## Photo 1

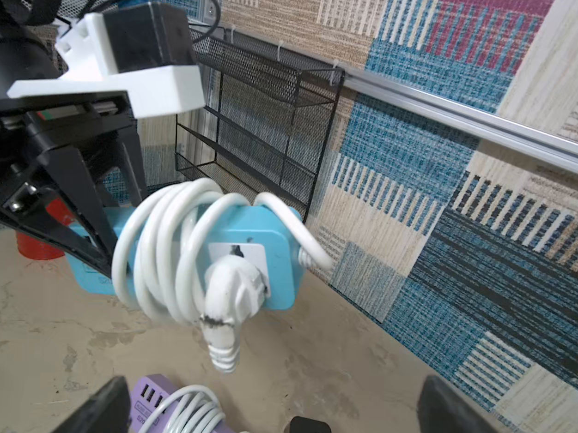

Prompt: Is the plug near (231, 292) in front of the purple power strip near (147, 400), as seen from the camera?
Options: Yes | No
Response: Yes

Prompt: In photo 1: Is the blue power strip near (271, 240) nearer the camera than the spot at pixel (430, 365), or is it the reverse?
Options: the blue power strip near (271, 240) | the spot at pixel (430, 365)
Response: the blue power strip near (271, 240)

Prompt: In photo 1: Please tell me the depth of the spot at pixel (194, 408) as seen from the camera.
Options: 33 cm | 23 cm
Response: 33 cm

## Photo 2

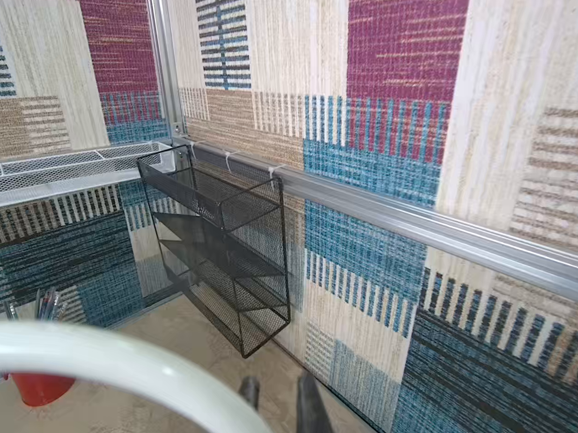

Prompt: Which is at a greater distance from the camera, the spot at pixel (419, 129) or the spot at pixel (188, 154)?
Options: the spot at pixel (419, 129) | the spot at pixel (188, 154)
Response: the spot at pixel (188, 154)

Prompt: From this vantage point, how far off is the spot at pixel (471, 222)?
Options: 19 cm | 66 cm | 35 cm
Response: 35 cm

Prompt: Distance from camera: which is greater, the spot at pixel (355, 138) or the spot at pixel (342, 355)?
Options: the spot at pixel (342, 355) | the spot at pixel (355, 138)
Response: the spot at pixel (342, 355)

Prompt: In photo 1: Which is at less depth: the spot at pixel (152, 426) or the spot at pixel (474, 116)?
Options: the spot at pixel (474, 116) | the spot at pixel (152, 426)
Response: the spot at pixel (152, 426)

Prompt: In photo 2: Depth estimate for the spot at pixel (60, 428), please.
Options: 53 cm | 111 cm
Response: 53 cm

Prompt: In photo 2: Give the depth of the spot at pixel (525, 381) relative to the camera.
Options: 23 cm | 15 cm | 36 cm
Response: 36 cm

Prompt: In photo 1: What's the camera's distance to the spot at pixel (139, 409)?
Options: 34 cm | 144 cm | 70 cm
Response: 34 cm

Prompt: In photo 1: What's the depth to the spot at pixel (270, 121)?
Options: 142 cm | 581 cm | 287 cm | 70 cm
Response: 70 cm

